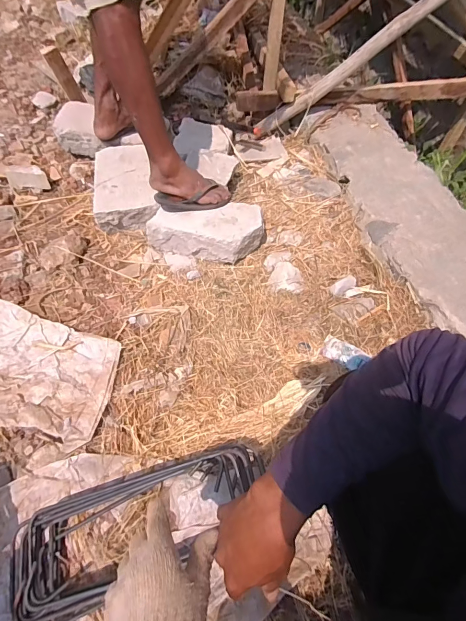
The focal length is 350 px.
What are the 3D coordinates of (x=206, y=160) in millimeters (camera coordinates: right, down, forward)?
(-89, -515, 1214)

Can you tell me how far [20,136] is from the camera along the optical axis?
149.9 centimetres

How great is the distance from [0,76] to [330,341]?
2113 mm

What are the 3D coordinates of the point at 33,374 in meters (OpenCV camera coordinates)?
(-0.478, 0.155, 0.865)

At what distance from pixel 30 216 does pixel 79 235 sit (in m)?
0.231

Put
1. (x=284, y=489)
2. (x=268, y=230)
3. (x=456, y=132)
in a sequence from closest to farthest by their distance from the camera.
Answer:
1. (x=284, y=489)
2. (x=268, y=230)
3. (x=456, y=132)

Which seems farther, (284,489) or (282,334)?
(282,334)

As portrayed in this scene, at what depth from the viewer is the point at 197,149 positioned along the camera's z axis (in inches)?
49.74

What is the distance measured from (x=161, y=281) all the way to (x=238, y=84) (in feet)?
3.901

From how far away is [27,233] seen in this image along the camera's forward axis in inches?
45.16

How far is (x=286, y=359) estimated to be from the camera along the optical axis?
0.838m

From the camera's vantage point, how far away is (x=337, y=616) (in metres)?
0.538

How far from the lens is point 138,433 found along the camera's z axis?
781 mm

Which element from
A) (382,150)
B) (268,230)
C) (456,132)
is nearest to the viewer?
(268,230)

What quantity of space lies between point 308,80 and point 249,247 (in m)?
1.176

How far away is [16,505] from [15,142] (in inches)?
55.00

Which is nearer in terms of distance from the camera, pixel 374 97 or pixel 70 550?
pixel 70 550

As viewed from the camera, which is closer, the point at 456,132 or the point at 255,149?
the point at 255,149

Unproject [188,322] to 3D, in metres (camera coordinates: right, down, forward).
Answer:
(-0.113, 0.031, 0.917)

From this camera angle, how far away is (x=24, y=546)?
65.4 cm

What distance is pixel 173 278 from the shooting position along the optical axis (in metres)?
1.019

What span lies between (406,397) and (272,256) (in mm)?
820

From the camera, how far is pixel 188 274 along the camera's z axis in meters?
1.014
